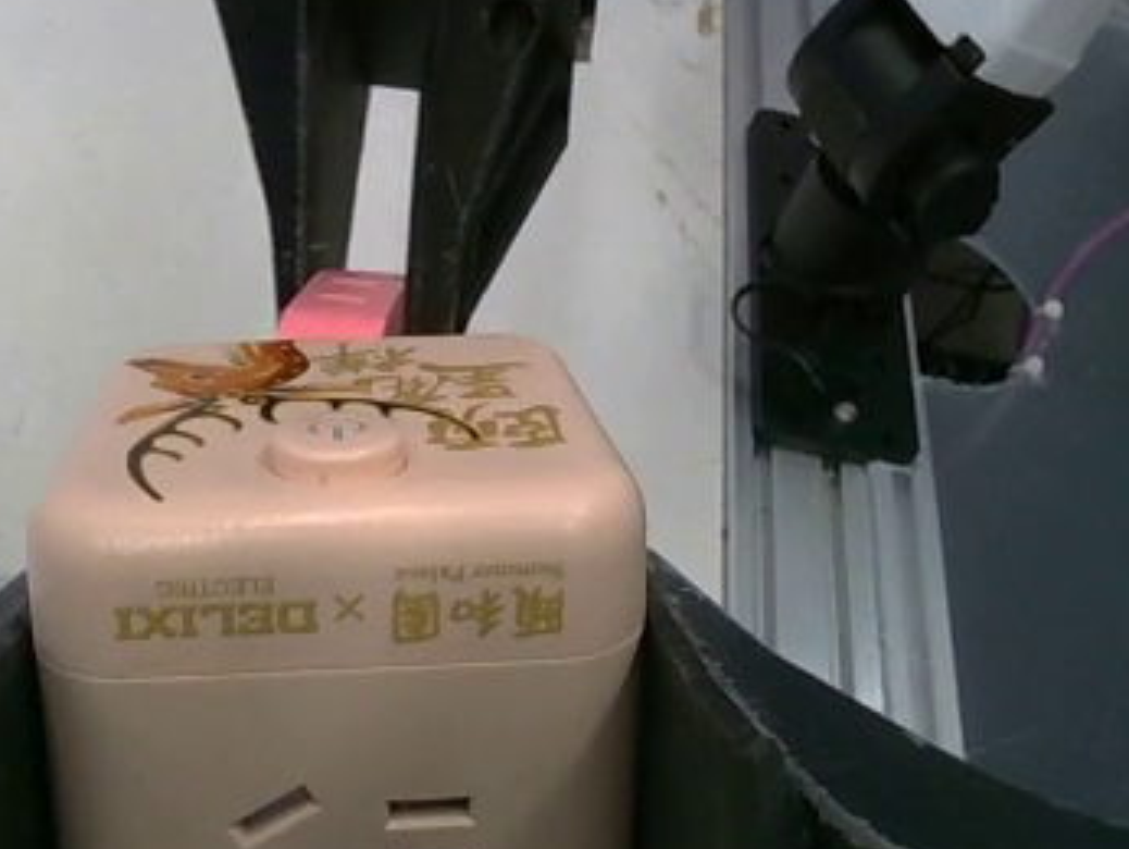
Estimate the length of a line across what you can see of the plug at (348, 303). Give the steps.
Real size: about 1.9 cm
Edge pixels: (292, 303), (402, 303)
Apparent size = 402 - 292 = 110 px
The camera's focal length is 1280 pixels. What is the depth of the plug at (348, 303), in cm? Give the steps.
Depth = focal length * real size / apparent size = 1280 * 1.9 / 110 = 22.1 cm
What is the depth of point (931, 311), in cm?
58.3
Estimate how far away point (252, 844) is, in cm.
11.5
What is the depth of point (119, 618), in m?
0.109
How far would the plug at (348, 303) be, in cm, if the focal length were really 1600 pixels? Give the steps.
Depth = focal length * real size / apparent size = 1600 * 1.9 / 110 = 27.6 cm
